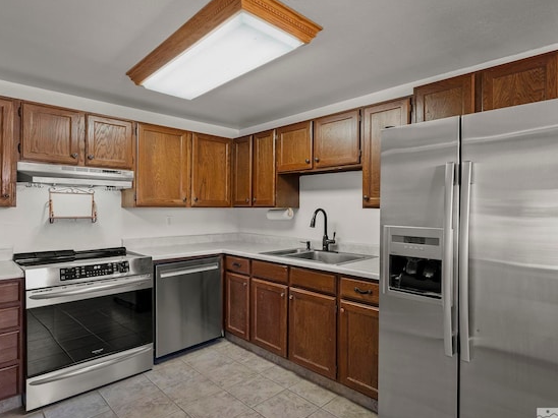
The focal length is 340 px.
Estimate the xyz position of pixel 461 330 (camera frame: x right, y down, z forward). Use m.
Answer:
(0.89, 0.59, 1.69)

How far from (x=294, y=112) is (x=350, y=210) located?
1.26 metres

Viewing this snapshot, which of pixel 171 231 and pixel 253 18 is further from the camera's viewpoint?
pixel 171 231

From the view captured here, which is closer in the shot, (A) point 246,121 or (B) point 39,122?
(B) point 39,122

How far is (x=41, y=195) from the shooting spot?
2.97m

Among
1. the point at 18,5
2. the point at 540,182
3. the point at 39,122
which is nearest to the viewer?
the point at 540,182

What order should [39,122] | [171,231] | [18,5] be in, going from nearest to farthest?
[18,5] → [39,122] → [171,231]

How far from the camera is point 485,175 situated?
1.63m

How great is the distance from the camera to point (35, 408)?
2315 mm

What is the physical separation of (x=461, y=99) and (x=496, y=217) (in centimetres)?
104

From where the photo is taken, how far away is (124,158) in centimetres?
319

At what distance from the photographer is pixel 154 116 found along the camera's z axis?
147 inches

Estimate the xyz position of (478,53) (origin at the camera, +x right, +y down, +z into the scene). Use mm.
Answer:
(1330, -1042, 2311)

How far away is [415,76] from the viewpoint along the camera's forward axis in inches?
107

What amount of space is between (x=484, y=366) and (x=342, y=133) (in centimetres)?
198

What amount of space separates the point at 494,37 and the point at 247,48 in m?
1.49

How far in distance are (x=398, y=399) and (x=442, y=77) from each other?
230cm

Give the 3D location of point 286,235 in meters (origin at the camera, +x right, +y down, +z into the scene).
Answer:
(0.08, 0.30, 3.89)

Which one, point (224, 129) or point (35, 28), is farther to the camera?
point (224, 129)

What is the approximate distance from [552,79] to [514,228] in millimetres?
1037

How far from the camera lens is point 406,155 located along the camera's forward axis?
1.92m

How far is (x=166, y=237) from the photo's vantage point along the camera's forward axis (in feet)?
12.5

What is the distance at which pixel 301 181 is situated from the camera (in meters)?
3.72
